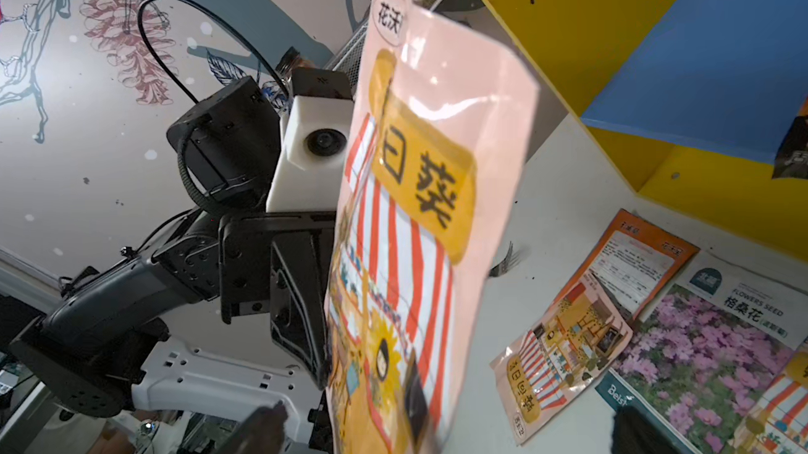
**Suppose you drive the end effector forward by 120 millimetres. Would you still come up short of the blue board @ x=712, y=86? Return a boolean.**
True

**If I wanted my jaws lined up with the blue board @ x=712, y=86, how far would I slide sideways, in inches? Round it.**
9 inches right, roughly.

